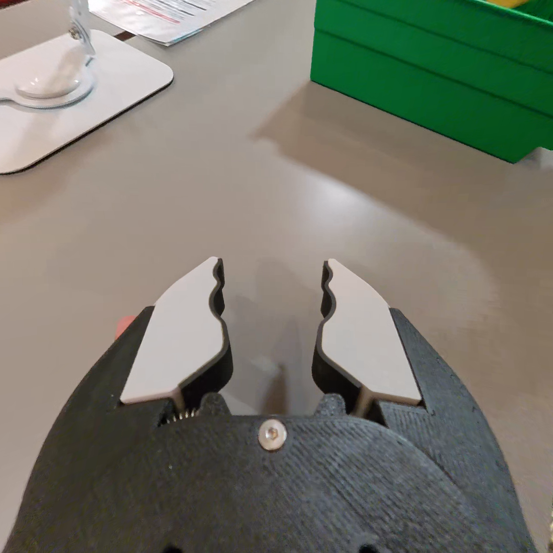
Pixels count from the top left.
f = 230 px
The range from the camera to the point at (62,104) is 244 millimeters.
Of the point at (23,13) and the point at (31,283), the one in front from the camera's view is the point at (31,283).
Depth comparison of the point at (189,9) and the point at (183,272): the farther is the point at (189,9).
